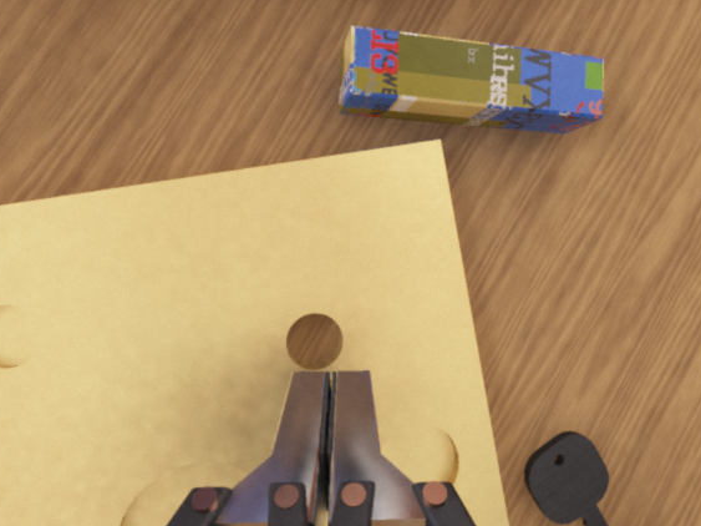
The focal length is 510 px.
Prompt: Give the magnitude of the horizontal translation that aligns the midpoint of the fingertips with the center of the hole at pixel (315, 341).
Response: roughly 1.3 cm

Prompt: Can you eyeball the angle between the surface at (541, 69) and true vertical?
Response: roughly 90°

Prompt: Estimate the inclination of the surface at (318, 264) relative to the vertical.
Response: roughly 90°

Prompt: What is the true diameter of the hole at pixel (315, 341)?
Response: roughly 1.7 cm

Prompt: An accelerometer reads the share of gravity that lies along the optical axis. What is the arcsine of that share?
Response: roughly 80°

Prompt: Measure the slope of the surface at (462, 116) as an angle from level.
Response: roughly 90°

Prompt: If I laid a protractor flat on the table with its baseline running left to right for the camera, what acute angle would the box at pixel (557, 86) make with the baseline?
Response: roughly 1°

